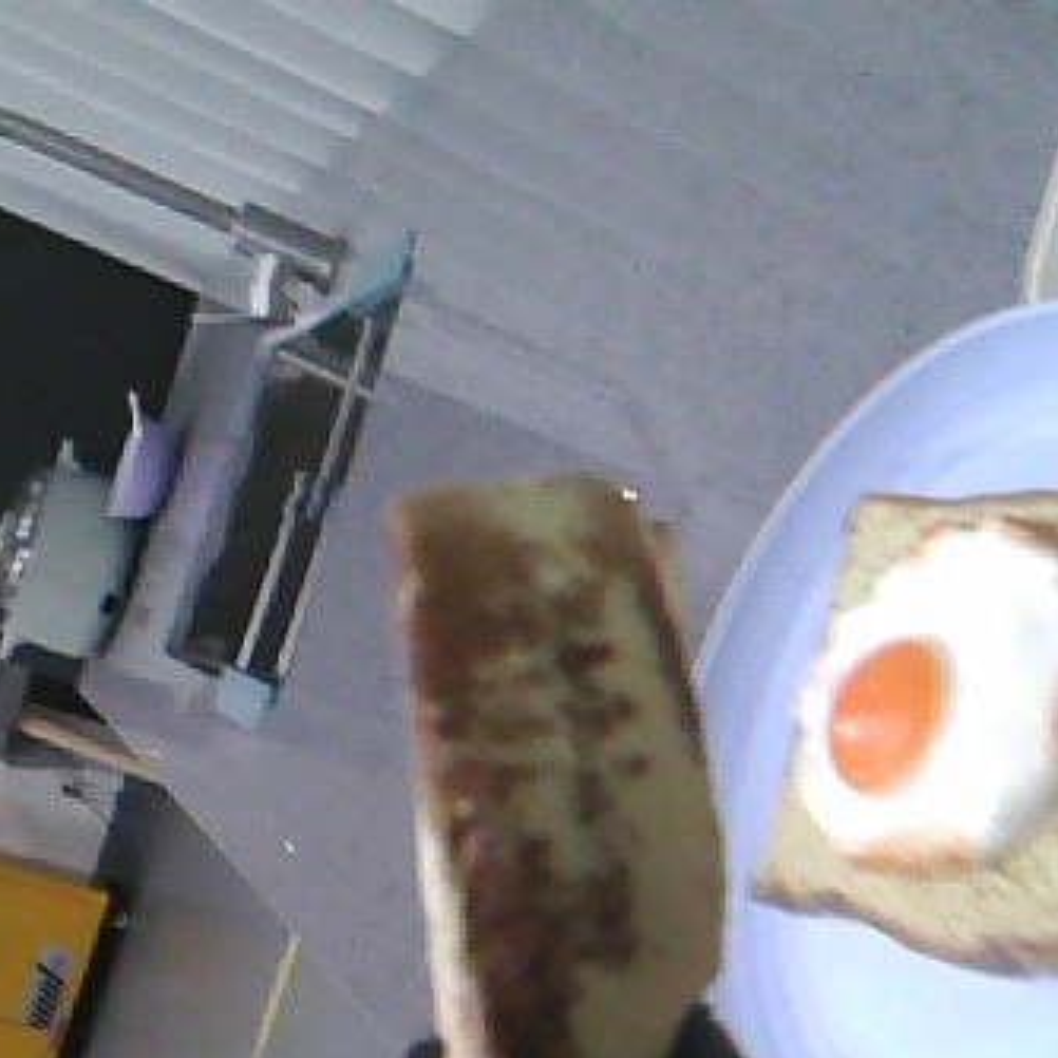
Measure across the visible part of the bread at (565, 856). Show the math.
Actual size ≈ 1.9 cm
Endpoints: (419, 867), (716, 845)
Apparent size = √((716 - 419)² + (867 - 845)²) = 298 px
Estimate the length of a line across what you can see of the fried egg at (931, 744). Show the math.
Actual size ≈ 8.3 cm
Endpoints: (878, 863), (1030, 525)
Apparent size = √((1030 - 878)² + (863 - 525)²) = 371 px
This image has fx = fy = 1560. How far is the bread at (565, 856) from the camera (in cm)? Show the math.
Depth = focal length · actual size / apparent size = 1560 · 1.9 / 298 = 9.9 cm
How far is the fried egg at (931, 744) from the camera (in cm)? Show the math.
Depth = focal length · actual size / apparent size = 1560 · 8.3 / 371 = 34.9 cm
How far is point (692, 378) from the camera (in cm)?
61.3
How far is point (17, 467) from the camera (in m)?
2.051
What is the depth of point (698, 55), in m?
0.706
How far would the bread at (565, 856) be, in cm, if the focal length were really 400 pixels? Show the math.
Depth = focal length · actual size / apparent size = 400 · 1.9 / 298 = 2.6 cm
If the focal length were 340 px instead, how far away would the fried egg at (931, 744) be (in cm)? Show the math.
Depth = focal length · actual size / apparent size = 340 · 8.3 / 371 = 7.6 cm
